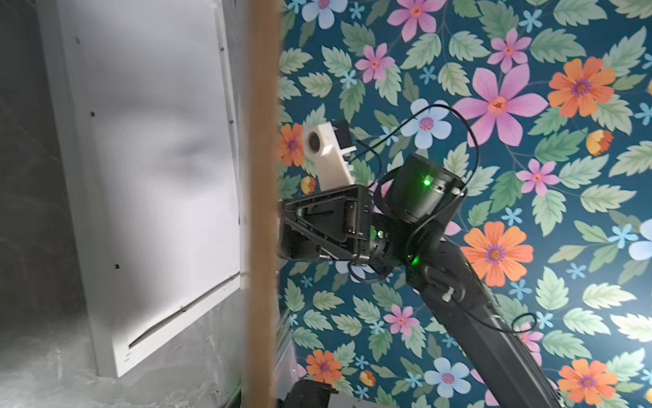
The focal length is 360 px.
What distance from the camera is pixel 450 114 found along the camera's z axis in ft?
2.444

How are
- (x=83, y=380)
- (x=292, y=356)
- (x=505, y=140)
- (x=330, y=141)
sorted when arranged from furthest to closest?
(x=292, y=356)
(x=505, y=140)
(x=330, y=141)
(x=83, y=380)

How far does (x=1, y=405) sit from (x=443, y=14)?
80.9 centimetres

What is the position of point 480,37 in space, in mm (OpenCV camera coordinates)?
(264, -273, 718)

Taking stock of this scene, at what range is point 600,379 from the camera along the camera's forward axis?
77.0cm

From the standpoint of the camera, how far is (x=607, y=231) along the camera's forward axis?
28.79 inches

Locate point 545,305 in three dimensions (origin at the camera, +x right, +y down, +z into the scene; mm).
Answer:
(410, 184, 768)

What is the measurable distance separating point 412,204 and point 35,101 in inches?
14.64

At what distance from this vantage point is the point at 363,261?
1.253ft

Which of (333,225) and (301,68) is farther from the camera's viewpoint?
(301,68)

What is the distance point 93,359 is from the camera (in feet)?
0.953

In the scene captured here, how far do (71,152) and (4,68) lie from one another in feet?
0.246

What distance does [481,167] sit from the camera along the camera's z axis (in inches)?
29.55

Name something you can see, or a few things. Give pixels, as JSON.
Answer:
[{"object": "plain white sheet", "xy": [162, 124]}]

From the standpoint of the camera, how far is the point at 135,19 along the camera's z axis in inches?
15.08

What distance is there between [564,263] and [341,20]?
1.974ft

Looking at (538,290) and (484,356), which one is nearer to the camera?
(484,356)

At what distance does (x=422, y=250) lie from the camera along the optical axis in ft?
1.351
